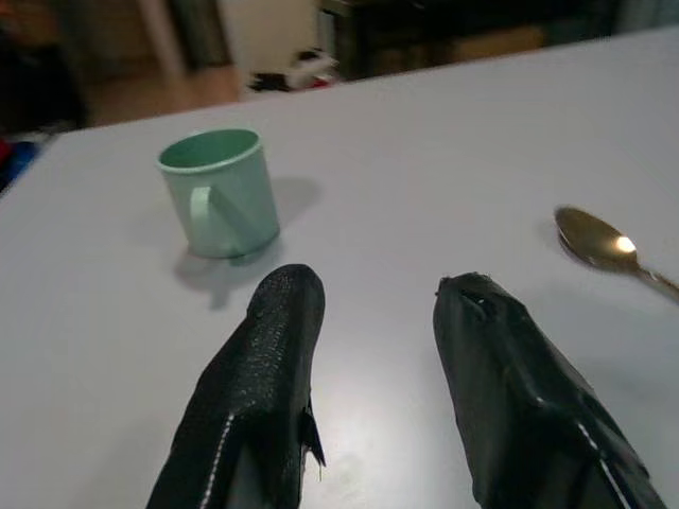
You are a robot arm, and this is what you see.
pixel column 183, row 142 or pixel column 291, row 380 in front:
pixel column 291, row 380
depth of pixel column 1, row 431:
24.5 cm
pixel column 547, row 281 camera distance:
29.4 cm
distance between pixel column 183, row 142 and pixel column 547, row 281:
29.5 cm
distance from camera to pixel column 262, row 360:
6.4 cm
